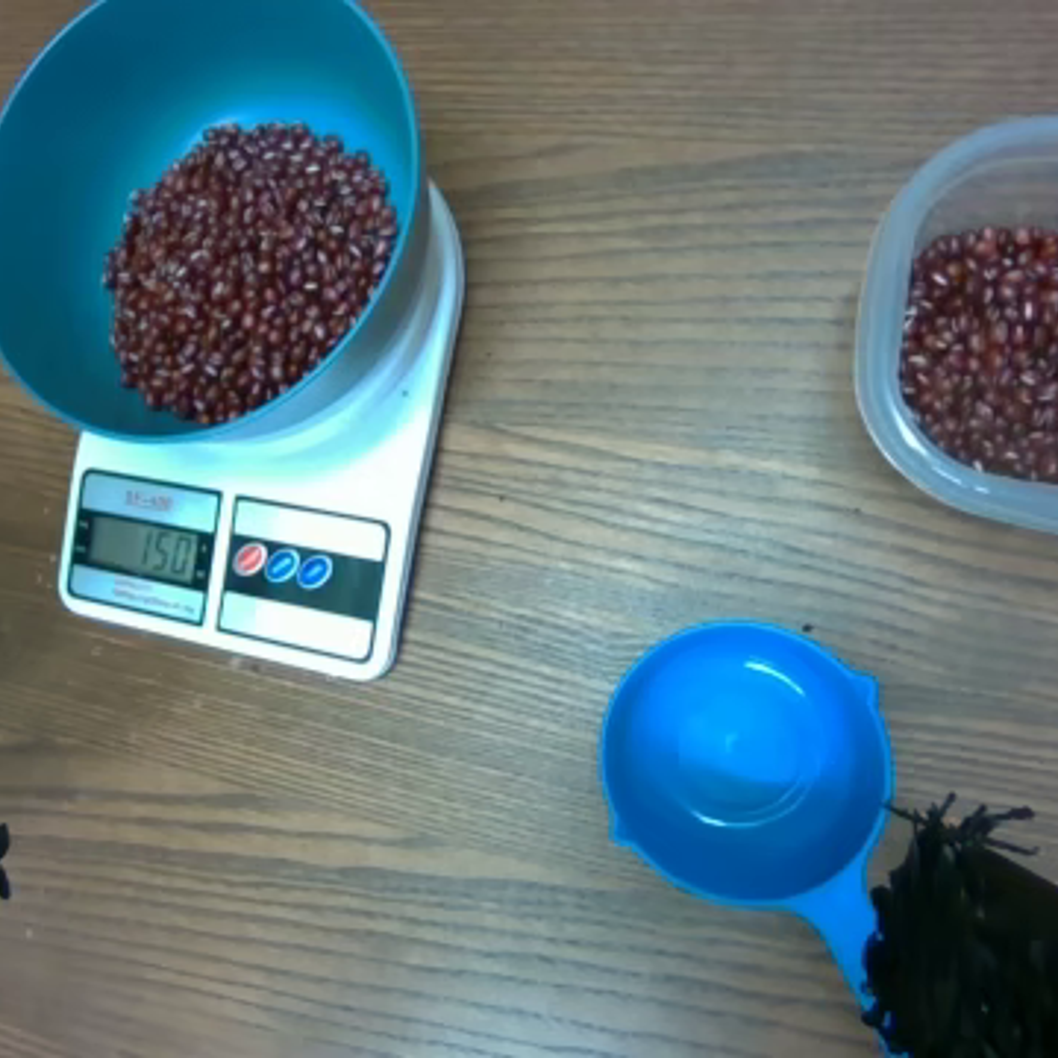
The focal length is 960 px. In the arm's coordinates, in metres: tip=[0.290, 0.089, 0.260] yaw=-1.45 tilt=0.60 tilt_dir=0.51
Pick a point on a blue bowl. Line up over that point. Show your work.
Blue bowl: pixel (160, 69)
Where the gripper would land: (612, 716)
Offset right in the image ~ -0.161 m
Offset up in the image ~ 0.237 m
Image right, in the arm's axes = (cos(yaw), sin(yaw)) = (cos(-1.45), sin(-1.45)) = (0.121, -0.993)
Image up, in the arm's axes = (-sin(yaw), cos(yaw)) = (0.993, 0.121)
Move = offset right * image right + offset up * image up = -0.161 * (0.121, -0.993) + 0.237 * (0.993, 0.121) = (0.216, 0.189) m
Target = tip + move = (0.290, 0.089) + (0.216, 0.189) = (0.506, 0.278) m
Length of the move = sqrt(0.216**2 + 0.189**2) = 0.287 m
Lined up to begin with (within 0.02 m)? 0.287 >= 0.02, so no
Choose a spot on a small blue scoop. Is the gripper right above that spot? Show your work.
Small blue scoop: pixel (747, 765)
Where the gripper would land: (612, 716)
Offset right in the image ~ 0.043 m
Offset up in the image ~ -0.016 m
Image right, in the arm's axes = (cos(yaw), sin(yaw)) = (cos(-1.45), sin(-1.45)) = (0.121, -0.993)
Image up, in the arm's axes = (-sin(yaw), cos(yaw)) = (0.993, 0.121)
Move = offset right * image right + offset up * image up = 0.043 * (0.121, -0.993) + (-0.016) * (0.993, 0.121) = (-0.011, -0.045) m
Target = tip + move = (0.290, 0.089) + (-0.011, -0.045) = (0.279, 0.044) m
Length of the move = sqrt((-0.011)**2 + (-0.045)**2) = 0.046 m
Lined up (within 0.02 m)? 0.046 >= 0.02, so no
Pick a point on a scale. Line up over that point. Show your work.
Scale: pixel (239, 539)
Where the gripper would land: (612, 716)
Offset right in the image ~ -0.149 m
Offset up in the image ~ 0.064 m
Image right, in the arm's axes = (cos(yaw), sin(yaw)) = (cos(-1.45), sin(-1.45)) = (0.121, -0.993)
Image up, in the arm's axes = (-sin(yaw), cos(yaw)) = (0.993, 0.121)
Move = offset right * image right + offset up * image up = -0.149 * (0.121, -0.993) + 0.064 * (0.993, 0.121) = (0.046, 0.156) m
Target = tip + move = (0.290, 0.089) + (0.046, 0.156) = (0.336, 0.245) m
Length of the move = sqrt(0.046**2 + 0.156**2) = 0.163 m
Lined up to begin with (within 0.02 m)? 0.163 >= 0.02, so no
